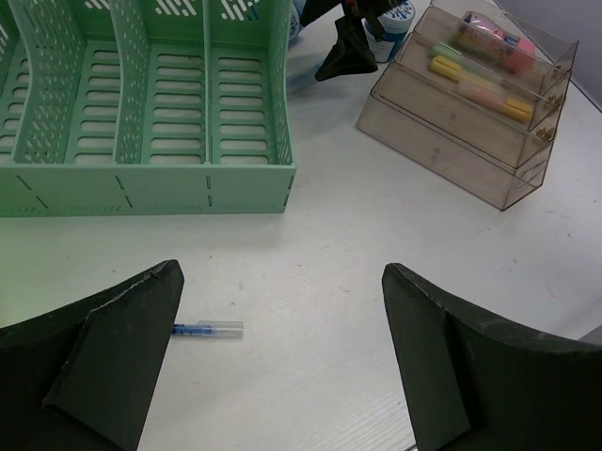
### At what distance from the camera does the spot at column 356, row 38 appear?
390 millimetres

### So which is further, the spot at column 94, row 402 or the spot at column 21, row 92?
the spot at column 21, row 92

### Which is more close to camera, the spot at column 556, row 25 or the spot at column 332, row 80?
the spot at column 332, row 80

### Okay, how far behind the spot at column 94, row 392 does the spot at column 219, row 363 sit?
258 millimetres

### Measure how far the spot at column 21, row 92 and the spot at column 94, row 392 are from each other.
488 millimetres

